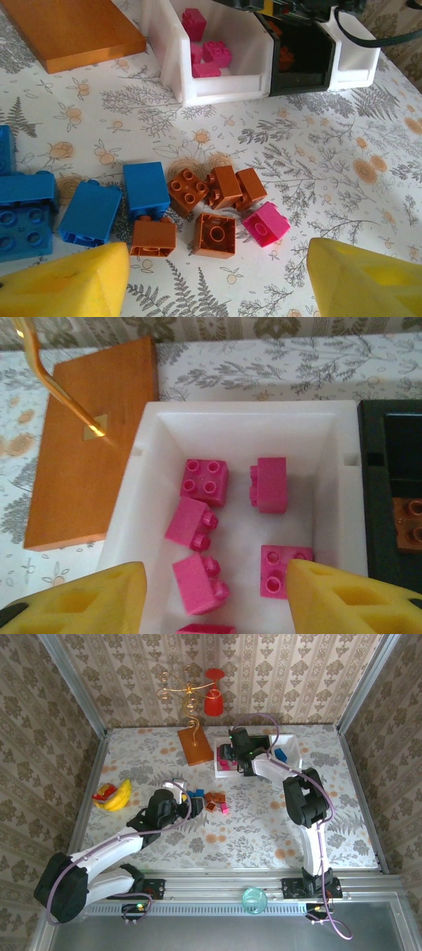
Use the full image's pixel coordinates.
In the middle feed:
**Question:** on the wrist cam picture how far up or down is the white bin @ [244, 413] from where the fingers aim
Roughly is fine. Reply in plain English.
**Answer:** Roughly 42 millimeters up.

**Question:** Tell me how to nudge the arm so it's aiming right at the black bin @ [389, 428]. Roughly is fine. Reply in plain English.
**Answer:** 91 millimeters to the right and 38 millimeters up.

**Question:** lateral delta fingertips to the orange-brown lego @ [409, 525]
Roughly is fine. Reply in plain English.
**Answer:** 117 millimeters to the right, more or less.

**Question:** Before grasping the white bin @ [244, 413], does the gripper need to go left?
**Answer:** no

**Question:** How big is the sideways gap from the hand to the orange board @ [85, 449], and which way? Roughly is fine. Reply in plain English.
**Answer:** Just about 117 millimeters to the left.

